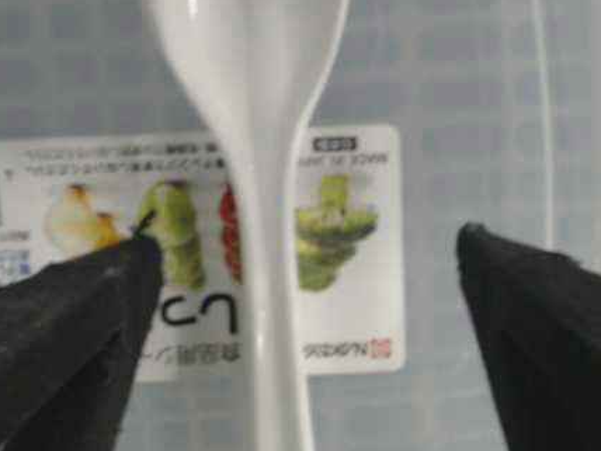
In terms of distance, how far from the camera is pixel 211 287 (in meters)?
0.189

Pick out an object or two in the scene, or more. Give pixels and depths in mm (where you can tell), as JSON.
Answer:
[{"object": "clear container", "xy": [511, 49]}, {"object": "white soup spoon", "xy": [254, 104], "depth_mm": 171}]

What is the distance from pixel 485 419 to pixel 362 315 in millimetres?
36

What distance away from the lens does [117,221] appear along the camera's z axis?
0.611 ft

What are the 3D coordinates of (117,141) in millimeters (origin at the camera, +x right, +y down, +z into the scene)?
(-37, -17, 183)

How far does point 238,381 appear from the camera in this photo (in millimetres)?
193

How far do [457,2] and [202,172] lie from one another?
6.2 cm

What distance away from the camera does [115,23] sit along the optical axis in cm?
17.9

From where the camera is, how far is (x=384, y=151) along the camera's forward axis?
0.184 m

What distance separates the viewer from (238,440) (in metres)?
0.196

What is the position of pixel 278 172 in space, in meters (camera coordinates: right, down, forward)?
(-0.004, -0.010, 0.175)

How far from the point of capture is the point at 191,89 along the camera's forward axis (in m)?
0.169

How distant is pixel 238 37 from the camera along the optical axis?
167 mm

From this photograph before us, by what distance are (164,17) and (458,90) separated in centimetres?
6.1
